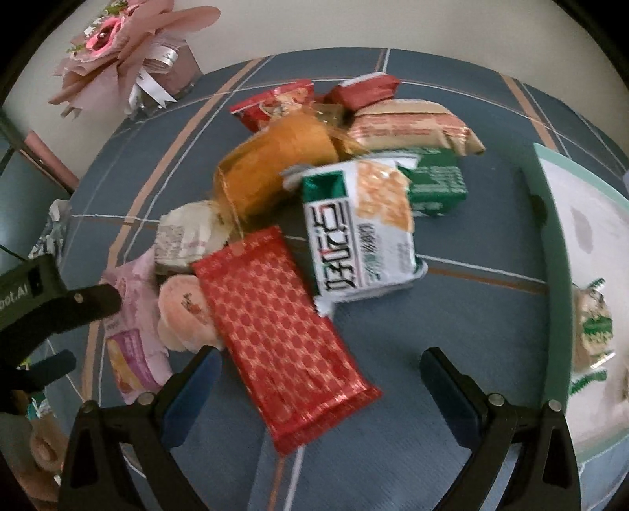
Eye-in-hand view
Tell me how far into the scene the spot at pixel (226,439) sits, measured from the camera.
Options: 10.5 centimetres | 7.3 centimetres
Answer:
10.5 centimetres
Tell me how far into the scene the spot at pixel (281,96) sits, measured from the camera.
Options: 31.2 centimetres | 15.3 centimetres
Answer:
15.3 centimetres
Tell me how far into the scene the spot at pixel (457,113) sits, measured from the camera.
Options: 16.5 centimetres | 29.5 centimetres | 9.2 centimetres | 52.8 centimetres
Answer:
16.5 centimetres
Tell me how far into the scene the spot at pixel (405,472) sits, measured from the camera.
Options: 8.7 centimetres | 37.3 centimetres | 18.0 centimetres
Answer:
8.7 centimetres
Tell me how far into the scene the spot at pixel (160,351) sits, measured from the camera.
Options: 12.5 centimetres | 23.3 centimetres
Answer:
12.5 centimetres
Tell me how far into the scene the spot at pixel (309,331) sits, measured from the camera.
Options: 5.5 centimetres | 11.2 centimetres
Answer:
11.2 centimetres
